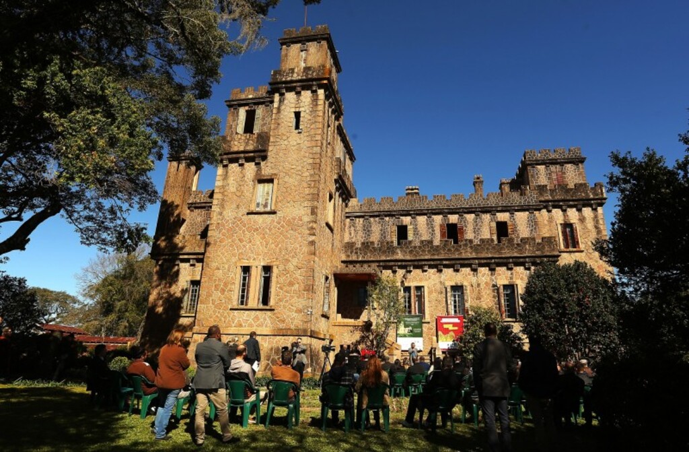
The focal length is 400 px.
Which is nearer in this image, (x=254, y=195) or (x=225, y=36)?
(x=225, y=36)

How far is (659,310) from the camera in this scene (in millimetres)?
15453

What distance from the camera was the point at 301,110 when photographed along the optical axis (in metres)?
19.6

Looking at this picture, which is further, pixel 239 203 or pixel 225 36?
pixel 239 203

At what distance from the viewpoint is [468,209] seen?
25.4 meters

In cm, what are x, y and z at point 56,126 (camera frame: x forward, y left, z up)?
(1255, 911, 315)

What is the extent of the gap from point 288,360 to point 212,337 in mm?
2748

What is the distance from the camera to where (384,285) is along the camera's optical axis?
783 inches

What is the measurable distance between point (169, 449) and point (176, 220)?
19862mm

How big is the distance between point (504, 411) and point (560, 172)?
2540 centimetres

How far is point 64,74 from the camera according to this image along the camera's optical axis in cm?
1176

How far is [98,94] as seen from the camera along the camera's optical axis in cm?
1243

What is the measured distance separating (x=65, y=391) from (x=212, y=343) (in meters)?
7.43

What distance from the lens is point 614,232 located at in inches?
650

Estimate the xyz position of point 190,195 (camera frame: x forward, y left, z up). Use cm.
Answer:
(2686, 1044, 205)

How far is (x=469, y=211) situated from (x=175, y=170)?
18.9 m

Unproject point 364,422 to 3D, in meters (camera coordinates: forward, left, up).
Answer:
(7.56, -0.38, -3.73)

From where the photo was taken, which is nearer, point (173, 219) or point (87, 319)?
point (173, 219)

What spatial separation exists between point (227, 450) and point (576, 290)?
16.0 m

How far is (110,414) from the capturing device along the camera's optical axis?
314 inches

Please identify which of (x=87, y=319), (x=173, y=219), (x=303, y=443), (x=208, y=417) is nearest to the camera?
(x=303, y=443)

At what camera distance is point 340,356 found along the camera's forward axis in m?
9.45

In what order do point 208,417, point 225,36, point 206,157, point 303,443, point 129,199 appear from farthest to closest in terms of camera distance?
point 206,157 → point 129,199 → point 225,36 → point 208,417 → point 303,443
